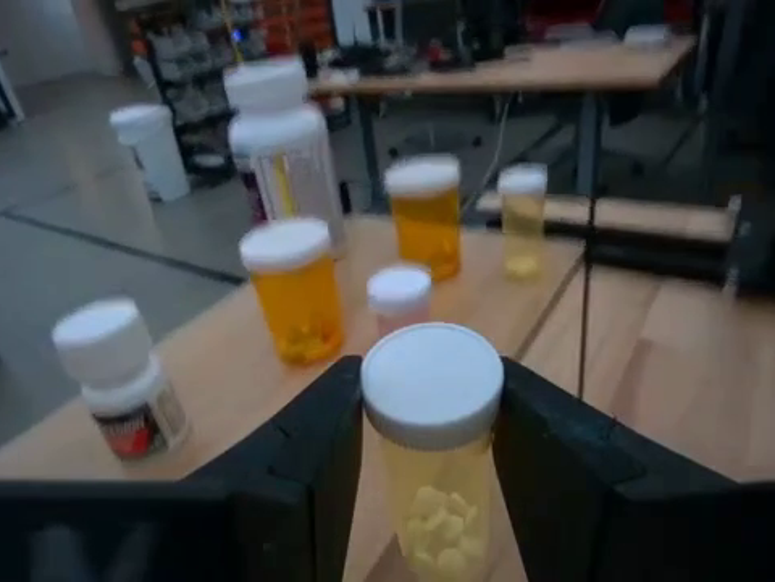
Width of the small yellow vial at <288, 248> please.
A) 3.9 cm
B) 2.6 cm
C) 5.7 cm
A
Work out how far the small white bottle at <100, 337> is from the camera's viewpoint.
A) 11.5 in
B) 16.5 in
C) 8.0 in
C
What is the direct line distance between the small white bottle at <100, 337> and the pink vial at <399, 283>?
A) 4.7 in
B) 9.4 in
A
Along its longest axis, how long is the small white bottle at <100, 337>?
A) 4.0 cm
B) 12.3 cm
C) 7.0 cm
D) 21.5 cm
C
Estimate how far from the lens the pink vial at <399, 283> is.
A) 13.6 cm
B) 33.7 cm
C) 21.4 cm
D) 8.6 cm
C
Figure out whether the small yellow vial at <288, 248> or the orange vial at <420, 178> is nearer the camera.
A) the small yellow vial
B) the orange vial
A
